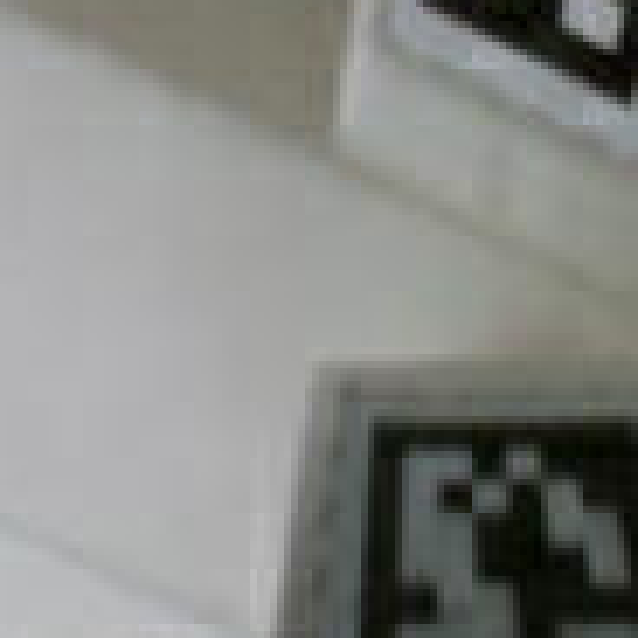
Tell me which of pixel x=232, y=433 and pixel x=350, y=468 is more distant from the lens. pixel x=232, y=433
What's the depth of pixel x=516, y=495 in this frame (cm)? 7.4 cm
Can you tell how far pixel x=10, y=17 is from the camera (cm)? 10.0 cm
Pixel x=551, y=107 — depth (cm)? 9.6 cm
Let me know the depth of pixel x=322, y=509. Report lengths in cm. 7.5 cm
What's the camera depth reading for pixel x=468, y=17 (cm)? 9.5 cm
